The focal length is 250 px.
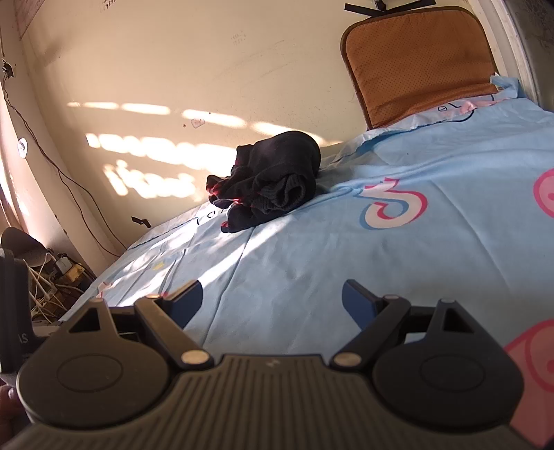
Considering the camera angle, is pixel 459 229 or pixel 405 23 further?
pixel 405 23

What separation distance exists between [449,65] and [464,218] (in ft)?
1.439

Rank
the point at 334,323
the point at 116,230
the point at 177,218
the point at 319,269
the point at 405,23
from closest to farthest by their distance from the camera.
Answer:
the point at 334,323
the point at 319,269
the point at 405,23
the point at 177,218
the point at 116,230

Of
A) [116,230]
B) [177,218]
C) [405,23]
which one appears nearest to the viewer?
[405,23]

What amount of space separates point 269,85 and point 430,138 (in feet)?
1.127

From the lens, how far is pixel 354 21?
0.389 m

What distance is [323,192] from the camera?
13.40 inches

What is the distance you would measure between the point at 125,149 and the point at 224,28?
16.77 inches

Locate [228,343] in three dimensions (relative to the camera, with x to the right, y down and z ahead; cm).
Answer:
(-3.4, 9.8, 18.7)

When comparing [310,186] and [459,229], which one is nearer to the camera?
[459,229]

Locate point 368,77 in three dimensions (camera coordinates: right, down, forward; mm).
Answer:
(195, -287, 428)

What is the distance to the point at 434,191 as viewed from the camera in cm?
21.5

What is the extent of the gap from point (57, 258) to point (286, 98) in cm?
84.3

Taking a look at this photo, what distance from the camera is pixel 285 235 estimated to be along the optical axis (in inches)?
11.77

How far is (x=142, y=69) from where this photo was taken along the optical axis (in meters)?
0.512

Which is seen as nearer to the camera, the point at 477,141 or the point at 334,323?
the point at 334,323

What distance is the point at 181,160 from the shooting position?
0.623 m

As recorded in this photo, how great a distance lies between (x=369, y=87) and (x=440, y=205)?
35.5 cm

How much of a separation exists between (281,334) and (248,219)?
0.723ft

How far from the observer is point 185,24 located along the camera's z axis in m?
0.445

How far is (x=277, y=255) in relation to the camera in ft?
0.882

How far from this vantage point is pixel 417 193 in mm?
229

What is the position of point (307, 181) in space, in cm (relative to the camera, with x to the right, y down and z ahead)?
(4.8, -5.1, 32.6)
